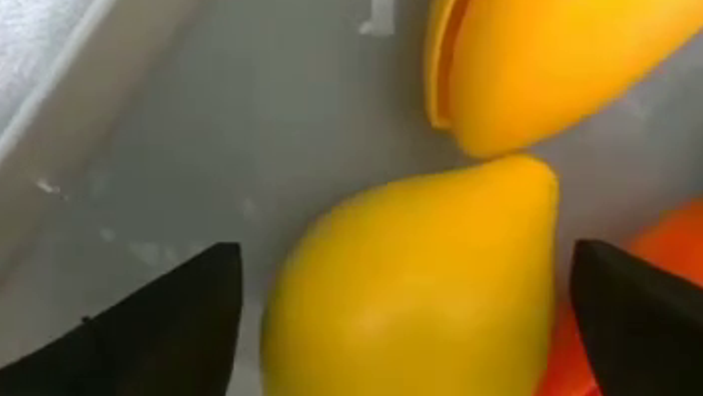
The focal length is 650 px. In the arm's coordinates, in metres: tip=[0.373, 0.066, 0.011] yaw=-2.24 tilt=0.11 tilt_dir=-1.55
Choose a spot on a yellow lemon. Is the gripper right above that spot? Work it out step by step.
Yellow lemon: at (408, 321)
Where the gripper would land: (405, 272)
Error right in the image: about -0.003 m
Error up in the image: about 0.003 m
Image right, in the arm's axes = (cos(yaw), sin(yaw)) = (cos(-2.24), sin(-2.24)) = (-0.620, -0.784)
Image up, in the arm's axes = (-sin(yaw), cos(yaw)) = (0.784, -0.620)
Move = error right * image right + error up * image up = -0.003 * (-0.620, -0.784) + 0.003 * (0.784, -0.620) = (0.004, 0.000) m
Goal = tip + move = (0.373, 0.066) + (0.004, 0.000) = (0.377, 0.066) m
Distance to move = sqrt(0.004^2 + 0.000^2) = 0.004 m
Lined up (within 0.02 m)? 0.004 < 0.02, so yes
